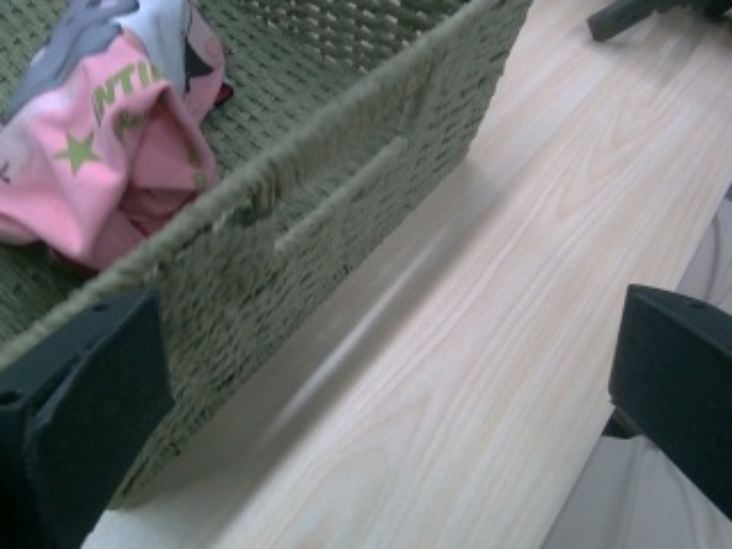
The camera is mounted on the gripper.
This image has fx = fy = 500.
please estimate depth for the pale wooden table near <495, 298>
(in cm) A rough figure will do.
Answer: 26 centimeters
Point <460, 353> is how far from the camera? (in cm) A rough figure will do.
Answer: 24 centimeters
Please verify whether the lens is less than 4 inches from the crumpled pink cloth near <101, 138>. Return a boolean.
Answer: false
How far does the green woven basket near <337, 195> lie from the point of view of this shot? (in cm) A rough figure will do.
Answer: 18 centimeters
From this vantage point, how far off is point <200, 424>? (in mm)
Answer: 199 millimeters
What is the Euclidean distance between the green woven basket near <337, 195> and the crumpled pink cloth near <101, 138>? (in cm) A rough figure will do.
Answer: 8 centimeters
